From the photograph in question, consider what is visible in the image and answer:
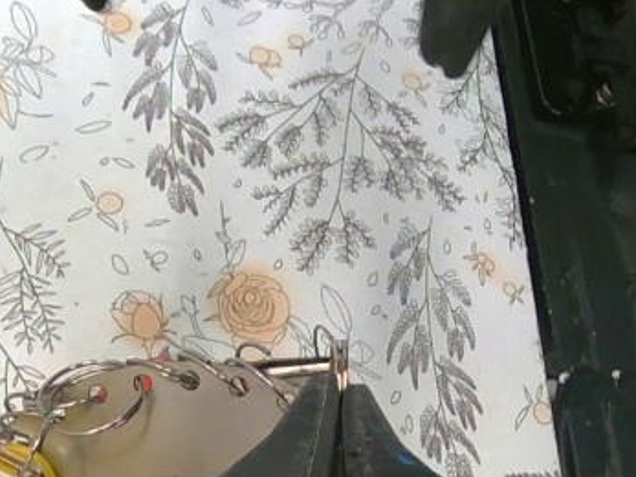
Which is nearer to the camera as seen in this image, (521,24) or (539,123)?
(539,123)

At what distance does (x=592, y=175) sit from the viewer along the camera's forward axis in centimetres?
33.2

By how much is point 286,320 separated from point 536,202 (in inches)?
5.16

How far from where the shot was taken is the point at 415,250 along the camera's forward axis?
0.943ft

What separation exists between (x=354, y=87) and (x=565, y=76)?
4.31 inches

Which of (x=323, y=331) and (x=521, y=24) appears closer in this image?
(x=323, y=331)

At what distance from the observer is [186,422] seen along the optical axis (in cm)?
16.4

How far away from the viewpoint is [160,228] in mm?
267

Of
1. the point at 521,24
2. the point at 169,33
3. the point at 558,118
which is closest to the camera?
the point at 169,33

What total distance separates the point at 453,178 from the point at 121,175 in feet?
0.447

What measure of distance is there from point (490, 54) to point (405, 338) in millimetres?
164

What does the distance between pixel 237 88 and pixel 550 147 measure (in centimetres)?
14.6

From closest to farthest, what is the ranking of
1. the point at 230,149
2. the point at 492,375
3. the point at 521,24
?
the point at 492,375, the point at 230,149, the point at 521,24

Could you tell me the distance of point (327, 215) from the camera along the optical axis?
0.286 m

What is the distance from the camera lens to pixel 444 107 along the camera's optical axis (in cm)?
33.1

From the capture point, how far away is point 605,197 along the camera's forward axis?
327 millimetres

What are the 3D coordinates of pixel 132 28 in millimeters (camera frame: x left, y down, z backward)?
(77, -87, -313)

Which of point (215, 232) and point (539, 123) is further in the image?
point (539, 123)

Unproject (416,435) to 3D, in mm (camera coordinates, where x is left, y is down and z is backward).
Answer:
(-35, 69, -246)

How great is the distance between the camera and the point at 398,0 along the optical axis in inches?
14.24

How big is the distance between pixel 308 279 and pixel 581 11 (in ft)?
0.730

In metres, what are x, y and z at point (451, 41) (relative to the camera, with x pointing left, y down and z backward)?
(-0.017, -0.024, -0.092)

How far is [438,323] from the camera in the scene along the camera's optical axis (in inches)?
10.71
